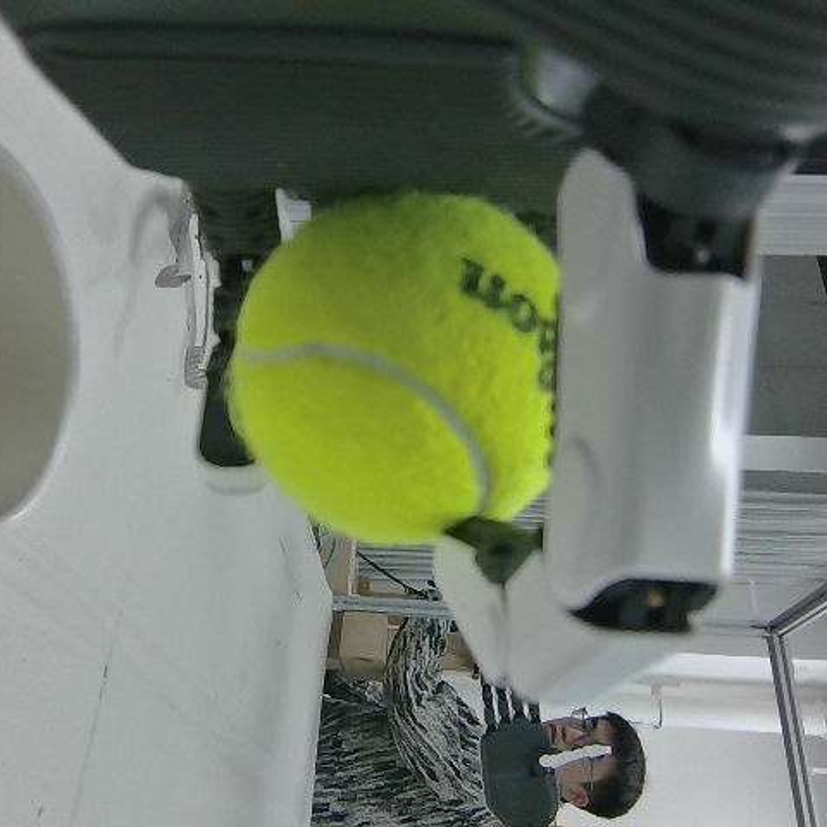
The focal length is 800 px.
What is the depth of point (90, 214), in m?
0.446
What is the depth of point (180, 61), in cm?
8.5
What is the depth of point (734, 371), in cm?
7.9
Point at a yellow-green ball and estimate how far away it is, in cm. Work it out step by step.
Location: (393, 366)
Opposite edges: (384, 541), (402, 195)
Apparent span = sqrt((402 - 384)^2 + (541 - 195)^2) = 346 px
Actual span: about 5.1 cm
Distance from the camera = focal length * actual span / apparent span = 800 * 5.1 / 346 = 11.8 cm
